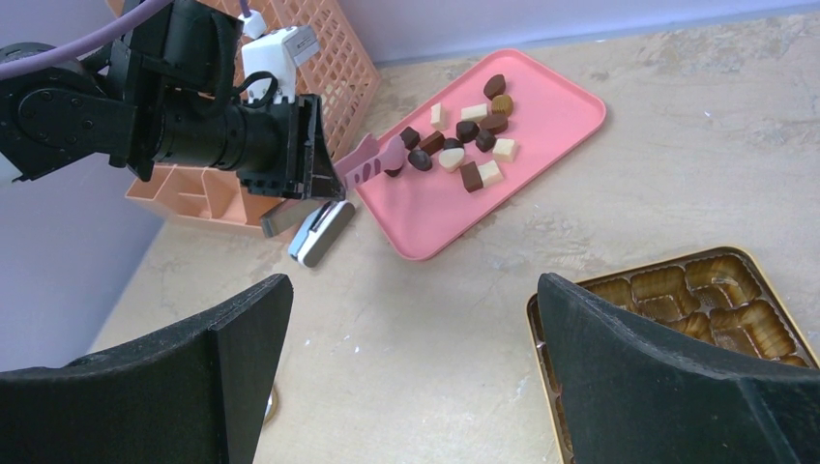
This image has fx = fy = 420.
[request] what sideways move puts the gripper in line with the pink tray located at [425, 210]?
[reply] right by 0.012 m
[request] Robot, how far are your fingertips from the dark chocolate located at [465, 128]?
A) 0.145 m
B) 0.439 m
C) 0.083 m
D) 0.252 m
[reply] B)
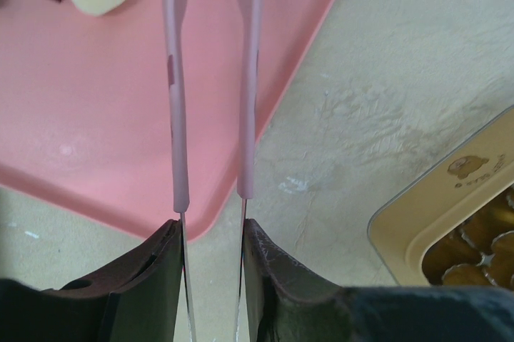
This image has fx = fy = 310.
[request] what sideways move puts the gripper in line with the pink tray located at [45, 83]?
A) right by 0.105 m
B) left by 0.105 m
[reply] B)
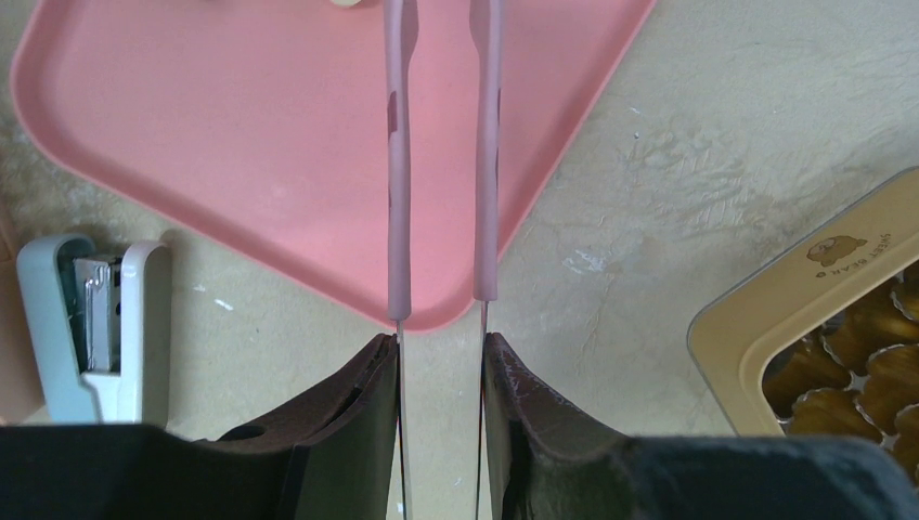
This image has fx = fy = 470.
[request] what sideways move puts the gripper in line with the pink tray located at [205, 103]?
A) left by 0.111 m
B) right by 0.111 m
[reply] A)
